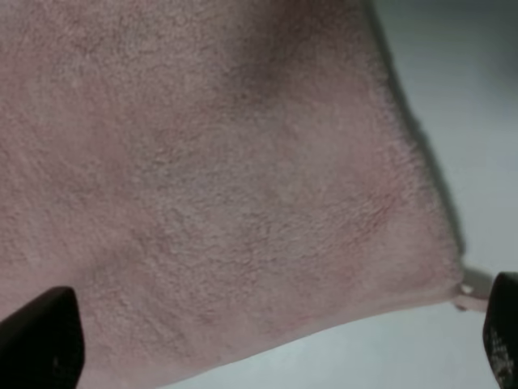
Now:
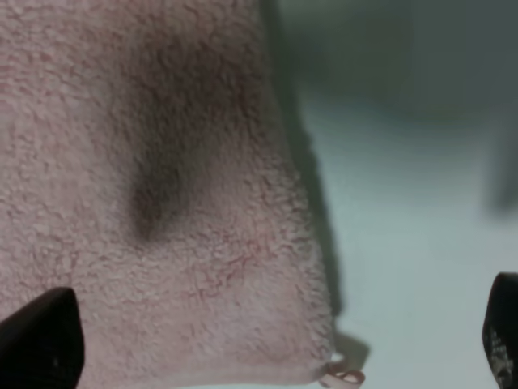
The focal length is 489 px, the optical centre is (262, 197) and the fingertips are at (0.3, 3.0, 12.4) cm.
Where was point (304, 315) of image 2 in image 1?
[435, 245]
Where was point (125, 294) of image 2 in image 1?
[302, 251]
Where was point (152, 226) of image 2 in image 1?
[316, 198]
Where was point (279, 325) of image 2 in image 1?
[417, 257]
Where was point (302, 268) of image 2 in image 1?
[428, 209]
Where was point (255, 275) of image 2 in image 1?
[394, 219]
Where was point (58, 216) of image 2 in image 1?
[256, 199]
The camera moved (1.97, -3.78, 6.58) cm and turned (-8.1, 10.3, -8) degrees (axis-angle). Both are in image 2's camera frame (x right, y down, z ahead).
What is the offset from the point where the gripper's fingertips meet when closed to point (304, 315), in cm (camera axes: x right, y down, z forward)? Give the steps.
Match in image 1: (435, 245)
Lens distortion: small
With the camera's turn undone = (435, 245) rotated by (8.1, -10.3, 8) degrees = (337, 192)
Shift in y = 192 − 315 = -123 px
Pixels from centre = 192 − 197 = -5 px
Depth = (focal length × move down − pixels from centre × move ahead) / shift = (489 × (-3.78) − (-5) × 6.58) / (-123) = (-1848.42 − (-32.9)) / (-123) = -1815.52 / (-123) = 14.8 cm
Right of the camera = (x − centre x) × depth / focal length = (304 − 262) × 14.8 / 489 = 1.3 cm
Down from the camera = (y − centre y) × depth / focal length = (315 − 197) × 14.8 / 489 = 3.6 cm
Offset = (right, down, depth) − fingertips = (1.3, 3.6, 14.8) − (0.3, 3.0, 12.4) = (1.0, 0.6, 2.4) cm
Would the fingertips close on that exact spot? no
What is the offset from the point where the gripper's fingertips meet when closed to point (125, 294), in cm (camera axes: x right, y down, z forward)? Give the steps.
Match in image 1: (302, 251)
Lens distortion: small
With the camera's turn undone = (302, 251) rotated by (8.1, -10.3, 8) degrees = (211, 181)
Shift in y = 181 − 294 = -113 px
Pixels from centre = 181 − 197 = -16 px
Depth = (focal length × move down − pixels from centre × move ahead) / shift = (489 × (-3.78) − (-16) × 6.58) / (-113) = (-1848.42 − (-105.28)) / (-113) = -1743.14 / (-113) = 15.4 cm
Right of the camera = (x − centre x) × depth / focal length = (125 − 262) × 15.4 / 489 = -4.3 cm
Down from the camera = (y − centre y) × depth / focal length = (294 − 197) × 15.4 / 489 = 3.1 cm
Offset = (right, down, depth) − fingertips = (-4.3, 3.1, 15.4) − (0.3, 3.0, 12.4) = (-4.6, 0.1, 3.0) cm
Would the fingertips close on that exact spot? no
